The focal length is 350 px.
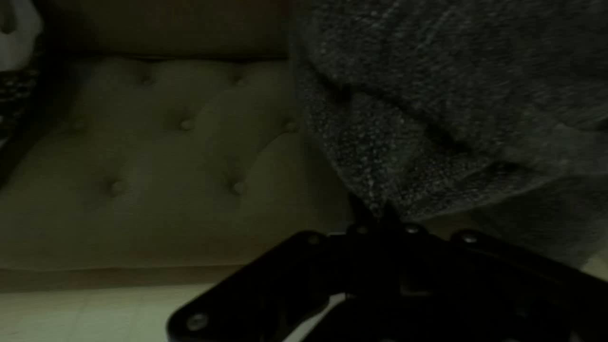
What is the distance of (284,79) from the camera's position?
0.571m

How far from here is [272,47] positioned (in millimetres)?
571

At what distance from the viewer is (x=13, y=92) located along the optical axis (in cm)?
42.0

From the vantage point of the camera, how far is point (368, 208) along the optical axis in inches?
5.69

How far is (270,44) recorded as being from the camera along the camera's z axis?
56.7 centimetres

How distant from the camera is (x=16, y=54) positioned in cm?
41.8

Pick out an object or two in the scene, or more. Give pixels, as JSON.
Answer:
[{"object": "fleece", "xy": [441, 90]}]

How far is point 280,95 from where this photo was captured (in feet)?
1.822

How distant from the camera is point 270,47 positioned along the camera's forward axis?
57.0 cm
